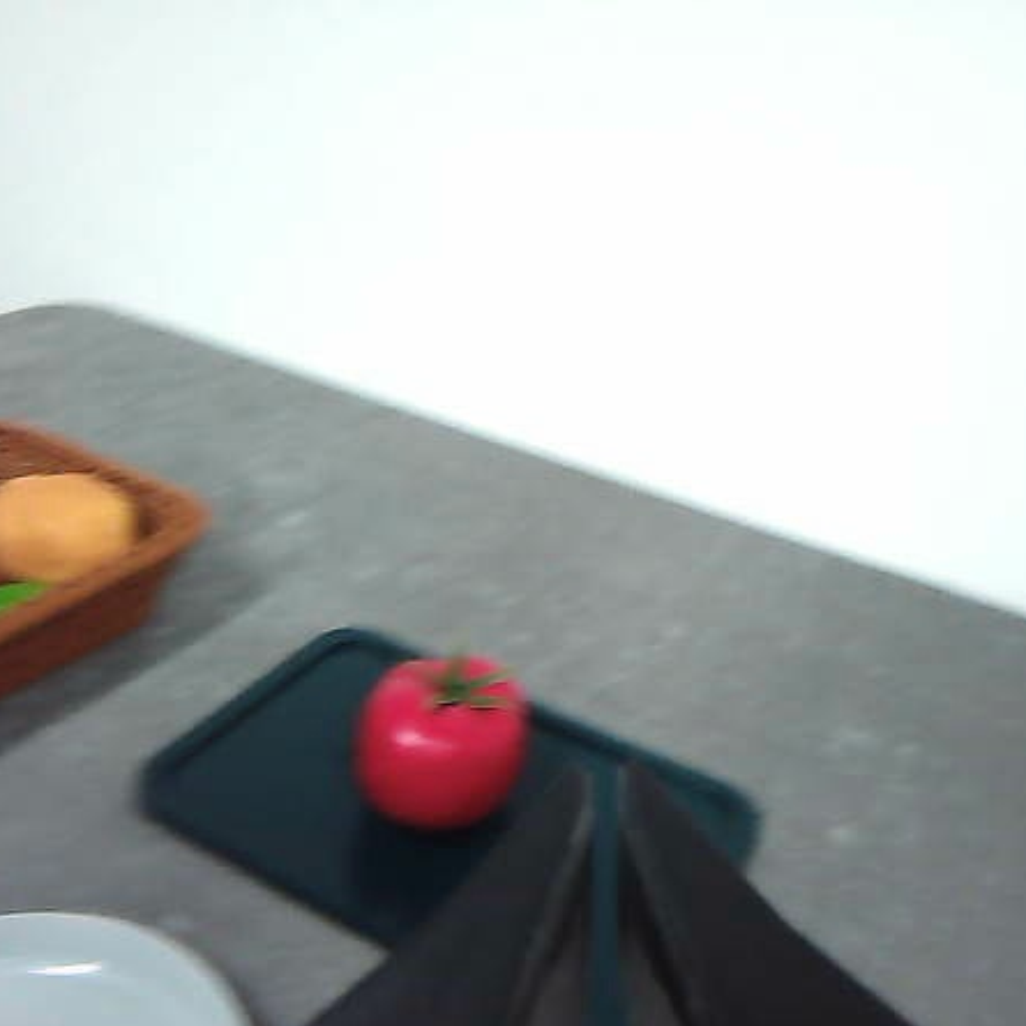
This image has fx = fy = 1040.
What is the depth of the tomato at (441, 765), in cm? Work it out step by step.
True size ≈ 7.5 cm
Opposite edges: (441, 660), (441, 828)
Size in pixels = 828 − 660 = 168 px
Distance from the camera = focal length × true size / size in pixels = 1040 × 7.5 / 168 = 46.4 cm
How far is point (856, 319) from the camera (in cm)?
67.4
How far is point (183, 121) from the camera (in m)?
0.842
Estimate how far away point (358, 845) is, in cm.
46.6
